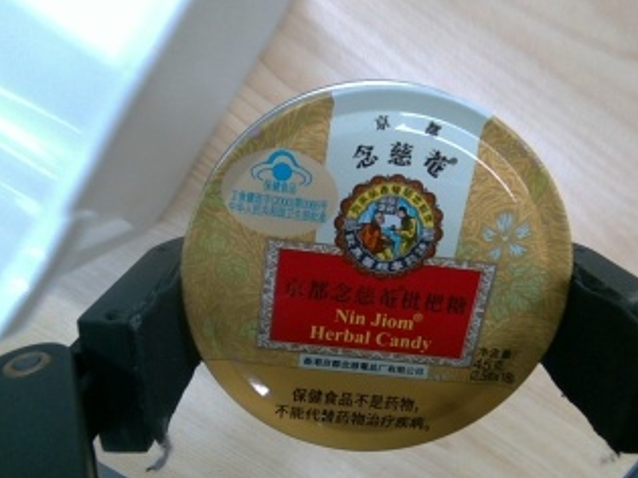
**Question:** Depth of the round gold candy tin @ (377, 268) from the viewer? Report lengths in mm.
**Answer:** 75 mm

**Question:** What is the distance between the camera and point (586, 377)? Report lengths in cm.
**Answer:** 7.7 cm

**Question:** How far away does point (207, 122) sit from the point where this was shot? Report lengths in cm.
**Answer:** 19.8 cm

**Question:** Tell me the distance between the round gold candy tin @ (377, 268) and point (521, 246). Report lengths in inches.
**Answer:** 1.0 in

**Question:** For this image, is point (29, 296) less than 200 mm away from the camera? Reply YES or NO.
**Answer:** YES

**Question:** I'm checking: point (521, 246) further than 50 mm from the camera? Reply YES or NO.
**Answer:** YES

